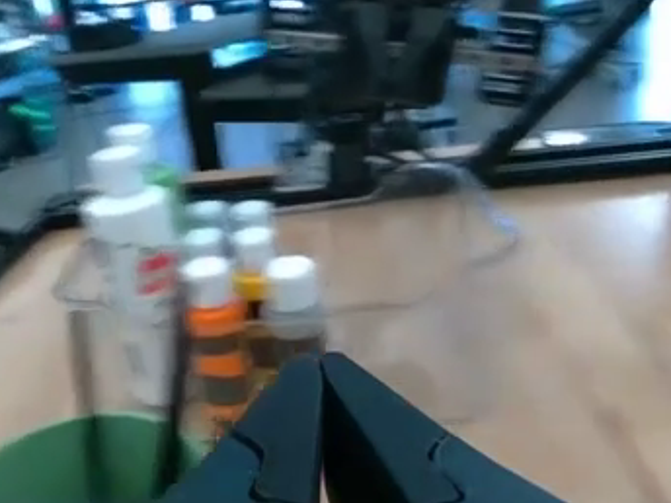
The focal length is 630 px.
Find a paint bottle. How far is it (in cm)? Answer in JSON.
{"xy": [293, 285], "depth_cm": 34.4}
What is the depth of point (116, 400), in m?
0.432
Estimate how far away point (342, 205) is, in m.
0.721
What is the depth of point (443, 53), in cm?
37.8
